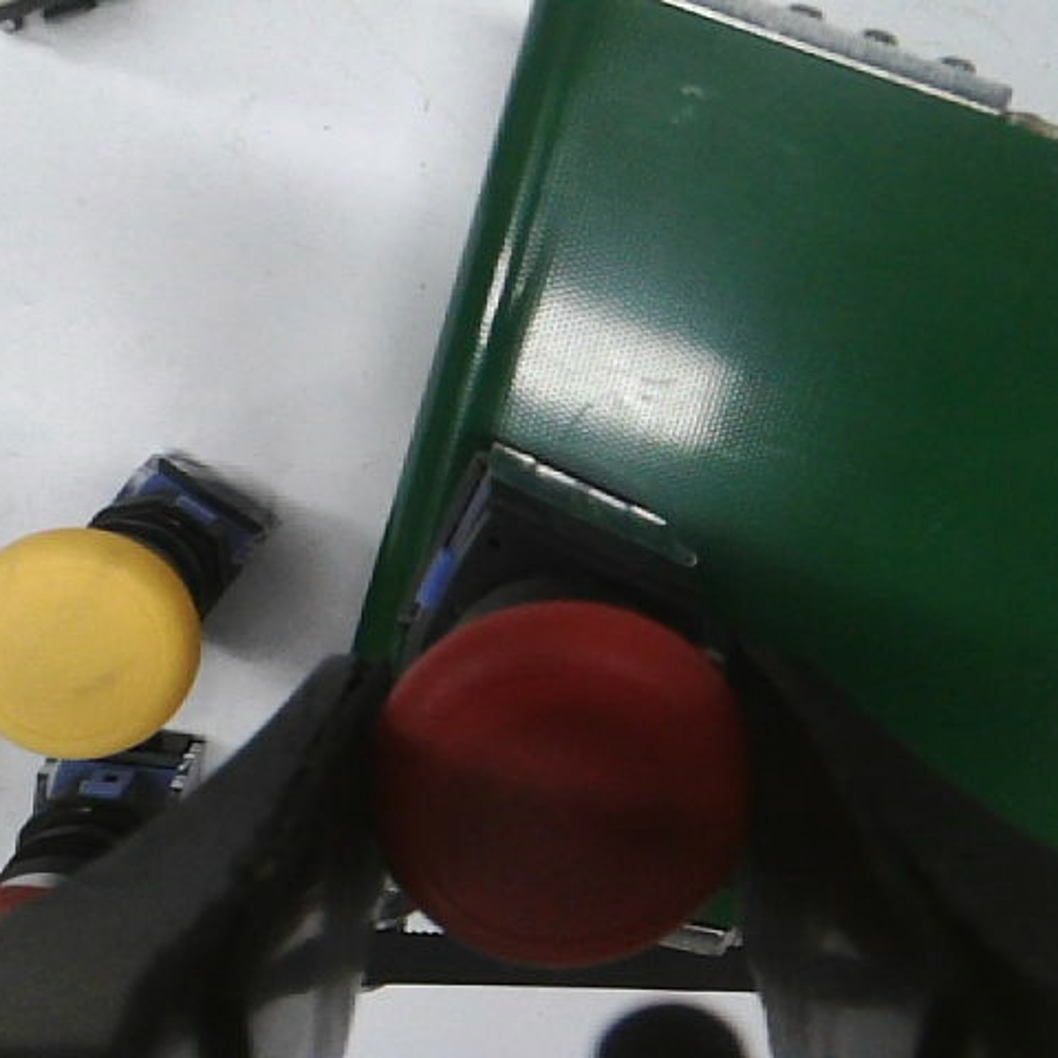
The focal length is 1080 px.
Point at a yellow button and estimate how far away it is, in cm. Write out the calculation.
Location: (76, 649)
Opposite edges: (77, 530), (77, 757)
Size in pixels = 757 − 530 = 227 px
True size ≈ 3.7 cm
Depth = focal length × true size / size in pixels = 1080 × 3.7 / 227 = 17.6 cm
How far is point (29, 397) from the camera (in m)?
0.239
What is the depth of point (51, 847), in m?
0.206
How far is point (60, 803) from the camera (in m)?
0.222
